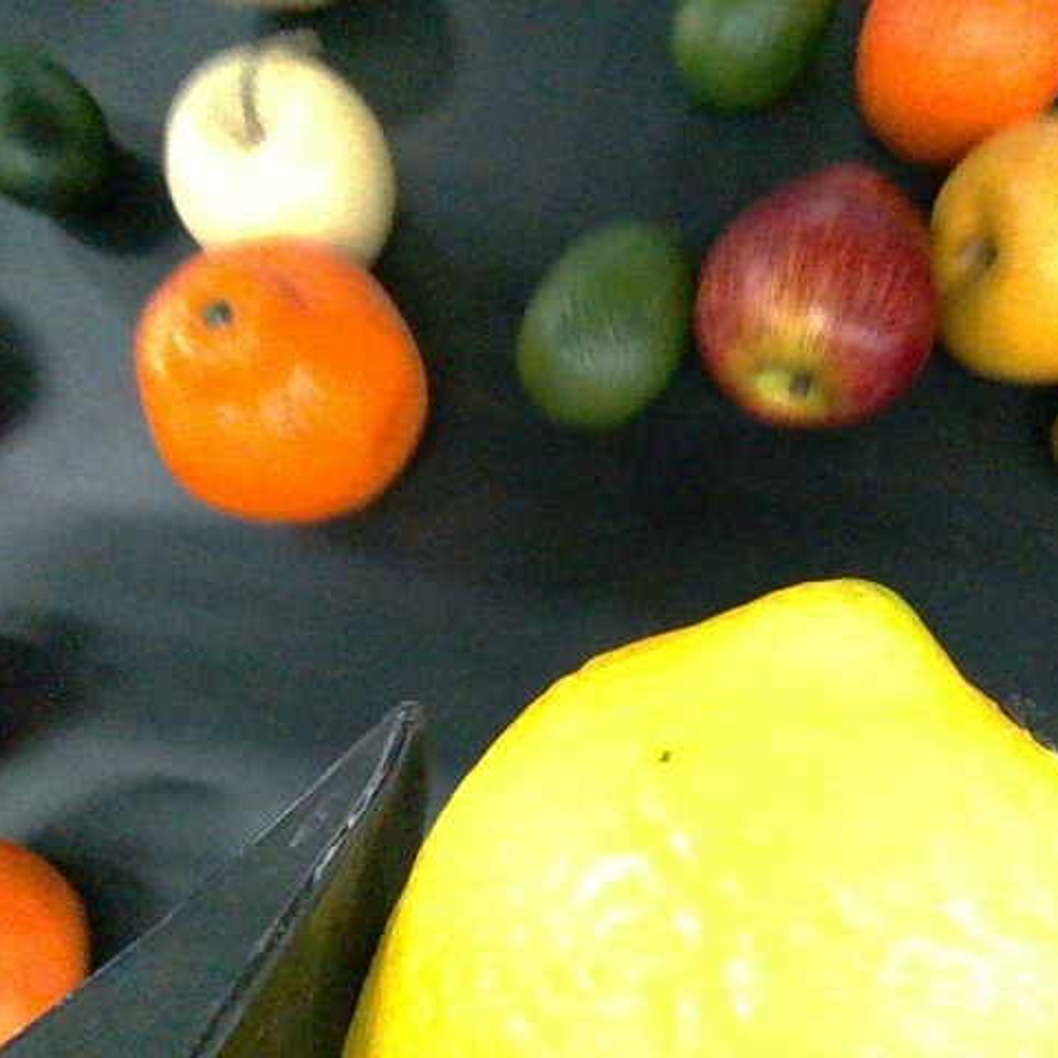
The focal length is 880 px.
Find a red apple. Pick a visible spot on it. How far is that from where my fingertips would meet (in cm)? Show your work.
Where the fingertips would meet: at (699, 736), depth ~ 10.0 cm
Red apple: at (821, 294), depth ~ 28.1 cm
Forward = object depth - fingertip depth = 28.1 - 10.0 = 18.1 cm
Right of the fingertips ~ 5.3 cm
Down from the fingertips ~ -10.1 cm
Straight-line distance = sqrt(forward**2 + right**2 + down**2) = sqrt(18.1**2 + 5.3**2 + (-10.1)**2) = 21.4 cm
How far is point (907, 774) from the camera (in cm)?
6.6
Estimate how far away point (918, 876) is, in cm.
6.1
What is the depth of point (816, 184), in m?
0.300
